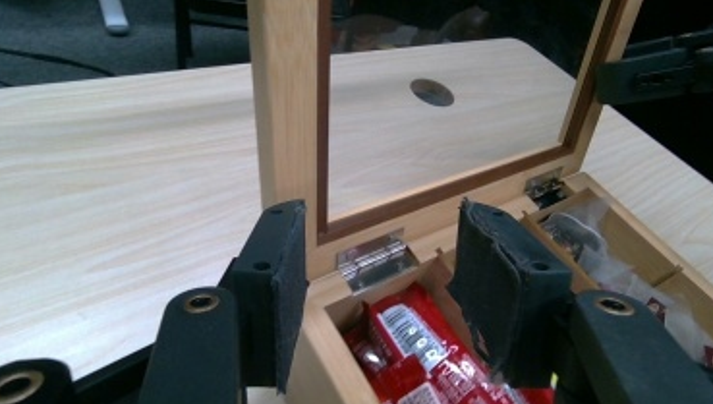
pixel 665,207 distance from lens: 42.0 cm
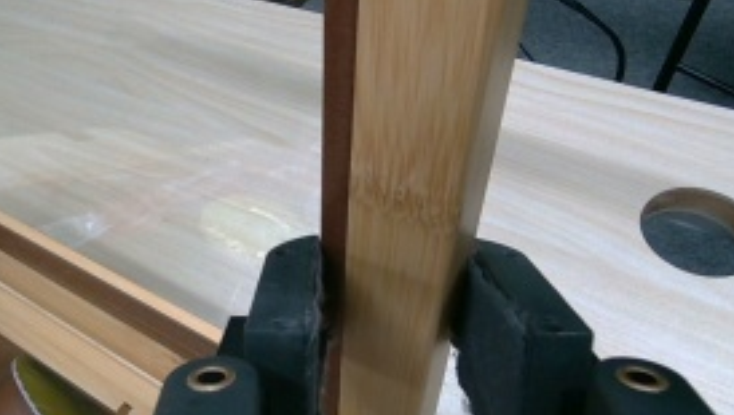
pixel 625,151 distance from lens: 30.0 cm
